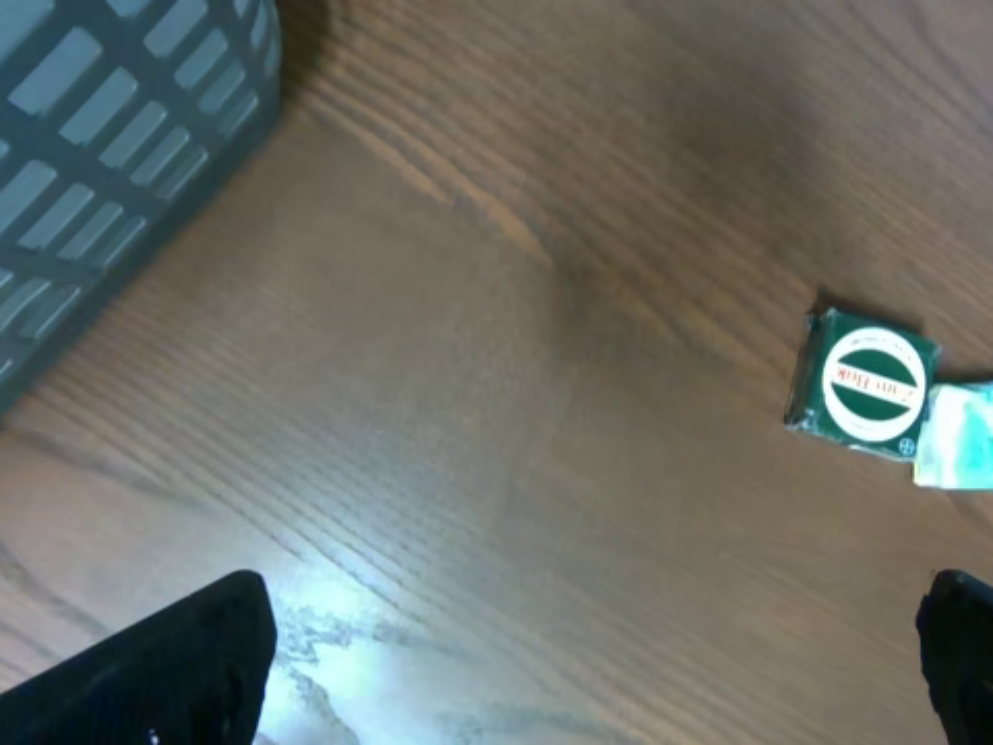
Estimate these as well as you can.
After going 9 centimetres forward, am I still short of the green packet seen at (863, 375)?
Yep

What's the straight-line gap from fingertip to the teal packet seen at (991, 445)?
31.0 centimetres

sideways move needed to align with the green packet seen at (863, 375)?
Right 13.5 centimetres

